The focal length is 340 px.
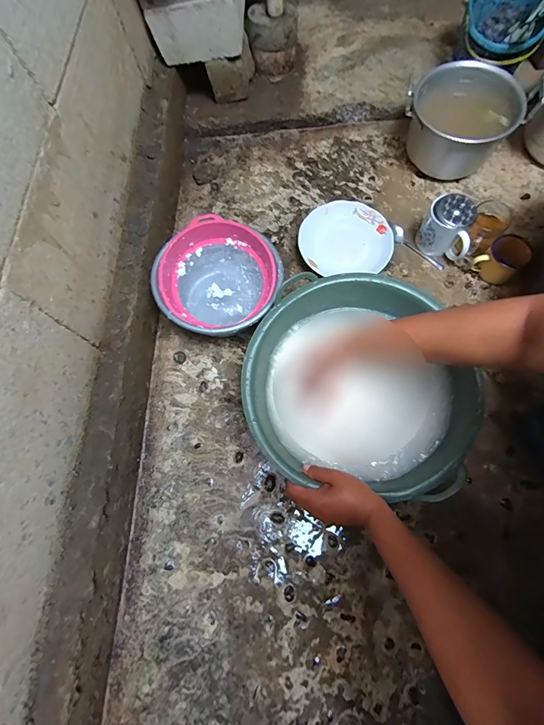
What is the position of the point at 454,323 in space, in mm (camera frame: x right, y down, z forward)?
(214, -46, 392)

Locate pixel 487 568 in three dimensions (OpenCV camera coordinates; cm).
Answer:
(35.8, 34.3, 55.8)

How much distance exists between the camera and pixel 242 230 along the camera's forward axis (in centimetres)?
64.5

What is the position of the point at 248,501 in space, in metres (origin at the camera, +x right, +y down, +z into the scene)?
(-0.042, 0.249, 0.598)

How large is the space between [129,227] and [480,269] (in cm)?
70.0

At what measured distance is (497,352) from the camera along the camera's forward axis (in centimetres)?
37.0

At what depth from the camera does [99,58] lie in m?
0.55

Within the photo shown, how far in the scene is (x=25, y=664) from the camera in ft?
1.31

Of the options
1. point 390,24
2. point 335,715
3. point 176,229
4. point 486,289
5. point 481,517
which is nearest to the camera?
point 335,715

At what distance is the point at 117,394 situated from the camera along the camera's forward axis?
0.54 m

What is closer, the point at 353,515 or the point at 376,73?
the point at 353,515

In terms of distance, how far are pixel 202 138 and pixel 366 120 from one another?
406mm

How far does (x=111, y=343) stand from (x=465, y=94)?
879mm

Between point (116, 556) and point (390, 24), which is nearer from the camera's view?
point (116, 556)

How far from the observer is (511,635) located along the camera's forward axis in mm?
293

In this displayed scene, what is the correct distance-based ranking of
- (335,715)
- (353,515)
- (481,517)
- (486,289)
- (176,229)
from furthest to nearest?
(176,229) → (486,289) → (481,517) → (335,715) → (353,515)

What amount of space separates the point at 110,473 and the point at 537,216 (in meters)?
0.98

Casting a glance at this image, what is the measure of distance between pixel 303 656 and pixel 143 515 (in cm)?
33.9

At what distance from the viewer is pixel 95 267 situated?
539 millimetres

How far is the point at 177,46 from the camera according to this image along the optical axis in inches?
28.63

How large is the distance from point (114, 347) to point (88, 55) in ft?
1.48

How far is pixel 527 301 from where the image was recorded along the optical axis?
34.0cm
